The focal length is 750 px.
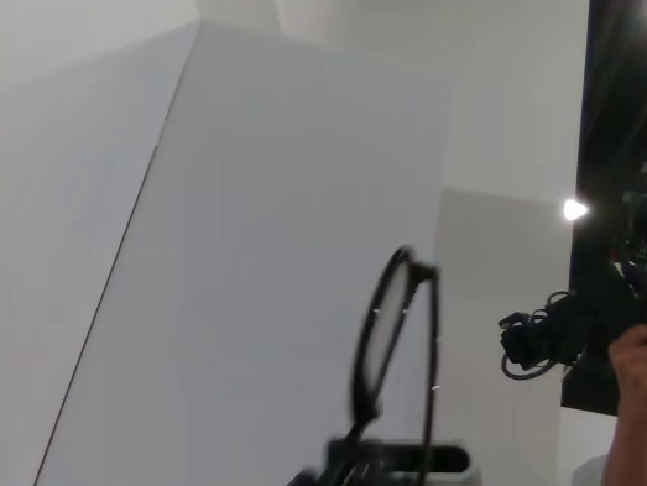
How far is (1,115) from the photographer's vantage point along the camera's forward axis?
0.672 metres

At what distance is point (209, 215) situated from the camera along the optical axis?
3.196ft

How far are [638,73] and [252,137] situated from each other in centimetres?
377.3

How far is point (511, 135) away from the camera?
2276mm

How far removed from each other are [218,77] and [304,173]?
0.651ft

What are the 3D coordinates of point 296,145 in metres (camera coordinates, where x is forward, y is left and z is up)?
(1.022, 0.037, 0.133)

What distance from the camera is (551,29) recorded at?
2.444 m

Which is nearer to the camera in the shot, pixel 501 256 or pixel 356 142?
pixel 356 142

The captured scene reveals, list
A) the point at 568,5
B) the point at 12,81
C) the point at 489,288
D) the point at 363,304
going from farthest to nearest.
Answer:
the point at 568,5, the point at 489,288, the point at 363,304, the point at 12,81

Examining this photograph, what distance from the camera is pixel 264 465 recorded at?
32.93 inches

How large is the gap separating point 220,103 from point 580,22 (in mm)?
1792

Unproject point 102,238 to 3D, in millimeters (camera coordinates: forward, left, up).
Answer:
(904, 266, 6)

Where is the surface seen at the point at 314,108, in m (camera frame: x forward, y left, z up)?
(1.049, 0.012, 0.189)

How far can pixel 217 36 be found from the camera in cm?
109.2

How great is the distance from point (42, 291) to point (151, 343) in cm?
15.7

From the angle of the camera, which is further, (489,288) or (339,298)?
(489,288)

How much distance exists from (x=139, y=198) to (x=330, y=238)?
256 millimetres

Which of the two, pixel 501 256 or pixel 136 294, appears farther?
pixel 501 256

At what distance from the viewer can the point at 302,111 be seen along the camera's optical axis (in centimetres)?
104.6

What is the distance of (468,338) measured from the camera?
6.629 feet

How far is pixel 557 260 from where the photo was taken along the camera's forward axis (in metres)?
2.105

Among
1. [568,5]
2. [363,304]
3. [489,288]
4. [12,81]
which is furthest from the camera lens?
[568,5]

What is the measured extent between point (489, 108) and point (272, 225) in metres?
1.515
